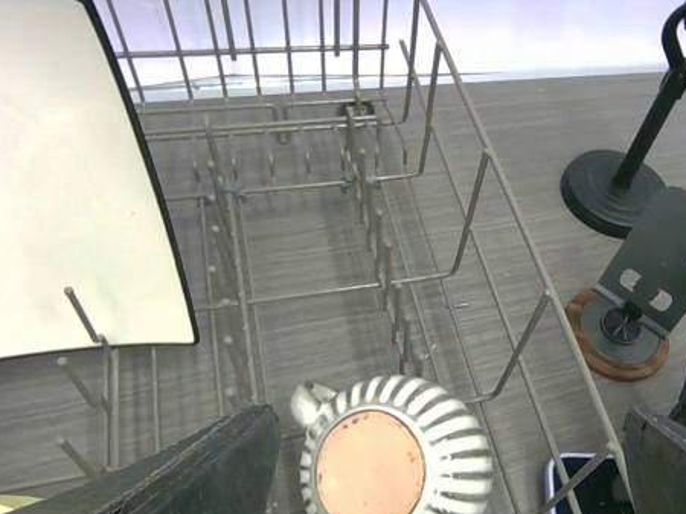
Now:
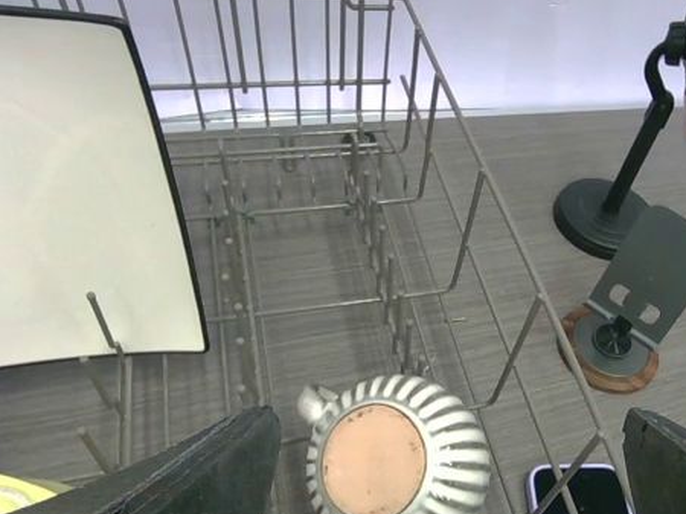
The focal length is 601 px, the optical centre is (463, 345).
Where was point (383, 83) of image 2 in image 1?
[381, 48]
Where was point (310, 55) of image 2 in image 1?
[302, 16]
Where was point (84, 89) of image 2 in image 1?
[46, 68]
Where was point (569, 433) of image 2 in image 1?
[574, 424]
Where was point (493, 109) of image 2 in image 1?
[498, 73]
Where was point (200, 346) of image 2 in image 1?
[189, 338]
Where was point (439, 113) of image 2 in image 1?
[441, 80]
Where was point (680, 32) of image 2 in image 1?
out of view
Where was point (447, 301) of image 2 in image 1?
[449, 284]
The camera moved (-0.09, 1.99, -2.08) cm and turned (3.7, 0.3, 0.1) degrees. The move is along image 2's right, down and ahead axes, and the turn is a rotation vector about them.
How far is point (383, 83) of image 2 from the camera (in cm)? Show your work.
In image 1: (381, 48)
Lens distortion: small
Without the rotation = (381, 48) rotated by (-3.7, -0.3, -0.1) degrees = (380, 95)
Shift in y = 95 - 83 = 12 px
Pixels from centre = 95 - 345 = -250 px
Depth = (focal length * move down - pixels from centre * move ahead) / shift = (601 * 1.99 - (-250) * (-2.08)) / 12 = (1195.99 - 520) / 12 = 675.99 / 12 = 56.3 cm
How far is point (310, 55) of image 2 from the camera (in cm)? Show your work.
In image 1: (302, 16)
Lens distortion: small
Without the rotation = (302, 16) rotated by (-3.7, -0.3, -0.1) degrees = (303, 65)
Shift in y = 65 - 55 = 10 px
Pixels from centre = 65 - 345 = -280 px
Depth = (focal length * move down - pixels from centre * move ahead) / shift = (601 * 1.99 - (-280) * (-2.08)) / 10 = (1195.99 - 582.4) / 10 = 613.59 / 10 = 61.4 cm
